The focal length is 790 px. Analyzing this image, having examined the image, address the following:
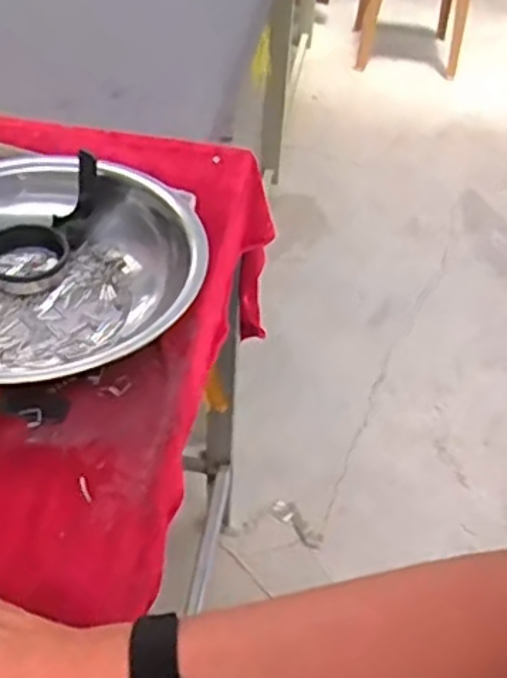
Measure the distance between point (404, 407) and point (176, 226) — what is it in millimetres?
1000

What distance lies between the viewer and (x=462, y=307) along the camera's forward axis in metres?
1.748

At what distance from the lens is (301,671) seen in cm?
34.2

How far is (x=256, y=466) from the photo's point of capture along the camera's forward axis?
141.7 centimetres

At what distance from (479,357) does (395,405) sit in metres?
0.270

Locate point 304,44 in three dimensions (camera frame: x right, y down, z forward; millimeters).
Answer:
(164, -944, 2499)

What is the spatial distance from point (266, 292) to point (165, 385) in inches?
46.43

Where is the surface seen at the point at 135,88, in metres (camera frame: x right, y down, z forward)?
(-0.238, -0.504, 1.574)

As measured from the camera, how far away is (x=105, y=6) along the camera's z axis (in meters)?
1.538

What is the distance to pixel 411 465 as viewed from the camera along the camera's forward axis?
1.474m

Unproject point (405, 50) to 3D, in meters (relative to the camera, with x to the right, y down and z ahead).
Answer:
(0.528, -1.001, 2.704)

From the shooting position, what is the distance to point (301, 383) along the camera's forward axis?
1.609 m

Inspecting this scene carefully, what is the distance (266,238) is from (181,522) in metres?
0.558

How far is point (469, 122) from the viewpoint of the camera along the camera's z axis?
8.101 ft

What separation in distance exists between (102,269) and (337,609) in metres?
0.411

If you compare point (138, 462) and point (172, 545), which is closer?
point (138, 462)

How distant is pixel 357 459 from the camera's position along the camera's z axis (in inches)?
56.57

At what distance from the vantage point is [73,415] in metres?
0.573

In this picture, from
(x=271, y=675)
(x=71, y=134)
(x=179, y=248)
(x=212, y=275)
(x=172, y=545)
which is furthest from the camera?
(x=172, y=545)

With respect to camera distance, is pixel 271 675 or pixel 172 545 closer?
pixel 271 675

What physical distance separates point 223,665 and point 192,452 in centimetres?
91.0

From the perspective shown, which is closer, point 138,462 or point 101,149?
point 138,462

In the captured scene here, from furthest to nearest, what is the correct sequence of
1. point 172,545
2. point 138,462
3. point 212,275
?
point 172,545 → point 212,275 → point 138,462
